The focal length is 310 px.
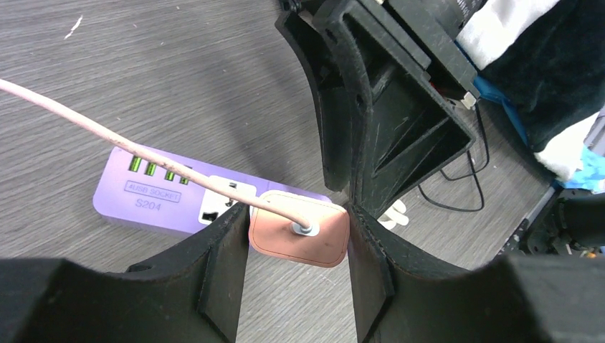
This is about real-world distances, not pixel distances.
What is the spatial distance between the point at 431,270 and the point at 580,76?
41.4 cm

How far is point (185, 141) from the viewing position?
0.793 feet

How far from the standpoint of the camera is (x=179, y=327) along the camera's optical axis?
63mm

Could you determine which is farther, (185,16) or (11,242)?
(185,16)

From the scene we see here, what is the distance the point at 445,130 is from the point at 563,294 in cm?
14.5

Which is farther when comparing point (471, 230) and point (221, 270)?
point (471, 230)

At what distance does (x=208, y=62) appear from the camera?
0.889ft

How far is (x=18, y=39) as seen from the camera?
0.706 ft

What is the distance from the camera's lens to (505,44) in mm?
348

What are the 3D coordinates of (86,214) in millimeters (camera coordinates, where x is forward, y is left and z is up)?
(200, 141, -28)

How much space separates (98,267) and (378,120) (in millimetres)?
193

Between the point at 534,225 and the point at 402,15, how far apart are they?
37.4 centimetres

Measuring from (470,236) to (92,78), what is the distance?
38.4 centimetres

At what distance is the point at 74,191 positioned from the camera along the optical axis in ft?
0.662

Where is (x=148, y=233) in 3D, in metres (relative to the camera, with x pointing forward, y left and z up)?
(0.212, 0.107, -0.043)

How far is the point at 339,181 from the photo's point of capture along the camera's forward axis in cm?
22.4

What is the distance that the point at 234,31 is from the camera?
0.292 m

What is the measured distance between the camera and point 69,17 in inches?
9.20

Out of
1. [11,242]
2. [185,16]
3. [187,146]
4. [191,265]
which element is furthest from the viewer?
[185,16]

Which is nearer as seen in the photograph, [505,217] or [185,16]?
[185,16]

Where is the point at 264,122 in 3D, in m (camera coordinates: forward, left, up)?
(0.275, 0.034, 0.044)

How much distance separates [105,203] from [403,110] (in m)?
0.178

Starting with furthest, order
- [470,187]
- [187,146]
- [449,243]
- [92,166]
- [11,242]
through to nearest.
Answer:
[470,187] → [449,243] → [187,146] → [92,166] → [11,242]
